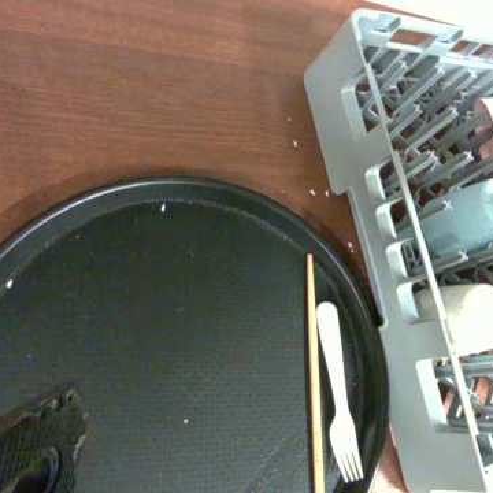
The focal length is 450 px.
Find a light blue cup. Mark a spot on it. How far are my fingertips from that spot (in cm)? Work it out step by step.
Where the fingertips would meet: pixel (300, 404), depth ≈ 9.5 cm
Light blue cup: pixel (473, 214), depth ≈ 44.8 cm
Ahead = object depth − fingertip depth = 44.8 − 9.5 = 35.3 cm
Right of the fingertips ≈ 17.0 cm
Down from the fingertips ≈ -6.7 cm
Total distance = √(ahead² + right² + down²) = √(35.3² + 17.0² + (-6.7)²) = 39.7 cm
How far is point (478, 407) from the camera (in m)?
0.48
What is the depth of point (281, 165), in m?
0.48
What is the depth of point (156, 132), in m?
0.43
